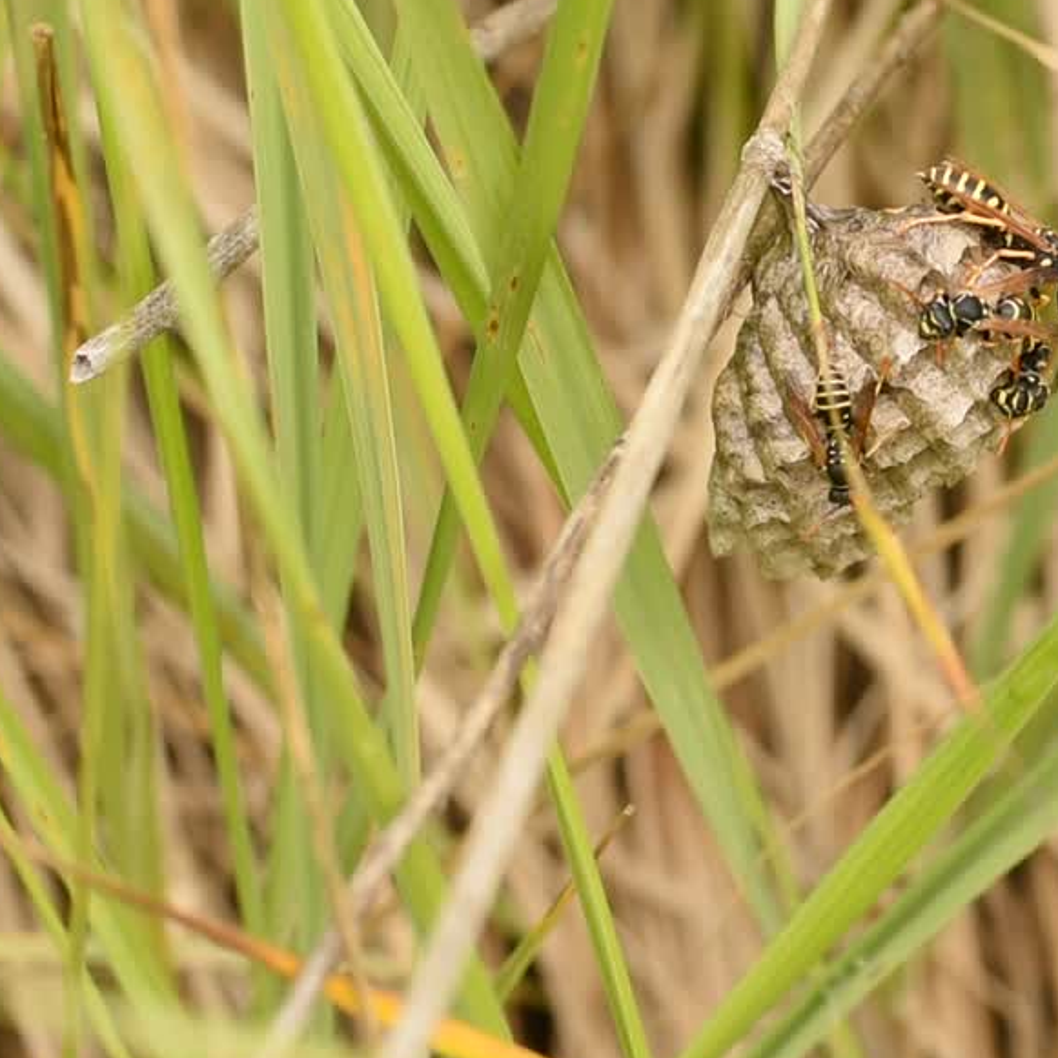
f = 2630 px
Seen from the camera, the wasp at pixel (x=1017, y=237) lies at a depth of 22 cm.
